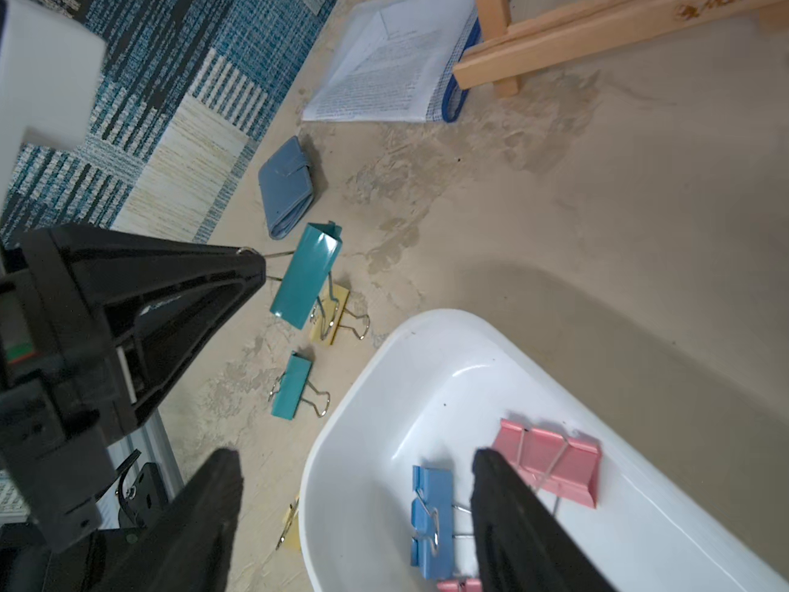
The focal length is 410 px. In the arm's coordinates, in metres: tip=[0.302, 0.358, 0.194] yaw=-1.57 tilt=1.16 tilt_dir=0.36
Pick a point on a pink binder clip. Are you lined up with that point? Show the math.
Pink binder clip: at (557, 463)
Where the gripper would land if lowered straight down: (567, 501)
Error right in the image ≈ 0.001 m
Error up in the image ≈ 0.016 m
Image right, in the arm's axes = (cos(yaw), sin(yaw)) = (cos(-1.57), sin(-1.57)) = (0.001, -1.000)
Image up, in the arm's axes = (-sin(yaw), cos(yaw)) = (1.000, 0.001)
Move = error right · image right + error up · image up = 0.001 · (0.001, -1.000) + 0.016 · (1.000, 0.001) = (0.016, -0.001) m
Target = tip + move = (0.302, 0.358) + (0.016, -0.001) = (0.318, 0.357) m
Length of the move = √(0.016² + (-0.001)²) = 0.016 m
Lined up (within 0.02 m)? 0.016 < 0.02, so yes
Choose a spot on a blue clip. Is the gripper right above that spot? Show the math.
Blue clip: at (432, 515)
Where the gripper would land if lowered straight down: (567, 501)
Error right in the image ≈ -0.076 m
Error up in the image ≈ -0.005 m
Image right, in the arm's axes = (cos(yaw), sin(yaw)) = (cos(-1.57), sin(-1.57)) = (0.001, -1.000)
Image up, in the arm's axes = (-sin(yaw), cos(yaw)) = (1.000, 0.001)
Move = error right · image right + error up · image up = -0.076 · (0.001, -1.000) + (-0.005) · (1.000, 0.001) = (-0.005, 0.076) m
Target = tip + move = (0.302, 0.358) + (-0.005, 0.076) = (0.297, 0.434) m
Length of the move = √((-0.005)² + 0.076²) = 0.076 m
Lined up (within 0.02 m)? 0.076 ≥ 0.02, so no
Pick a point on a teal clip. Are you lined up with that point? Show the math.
Teal clip: at (291, 384)
Where the gripper would land if lowered straight down: (567, 501)
Error right in the image ≈ -0.209 m
Error up in the image ≈ 0.086 m
Image right, in the arm's axes = (cos(yaw), sin(yaw)) = (cos(-1.57), sin(-1.57)) = (0.001, -1.000)
Image up, in the arm's axes = (-sin(yaw), cos(yaw)) = (1.000, 0.001)
Move = error right · image right + error up · image up = -0.209 · (0.001, -1.000) + 0.086 · (1.000, 0.001) = (0.086, 0.209) m
Target = tip + move = (0.302, 0.358) + (0.086, 0.209) = (0.388, 0.567) m
Length of the move = √(0.086² + 0.209²) = 0.226 m
Lined up (within 0.02 m)? 0.226 ≥ 0.02, so no
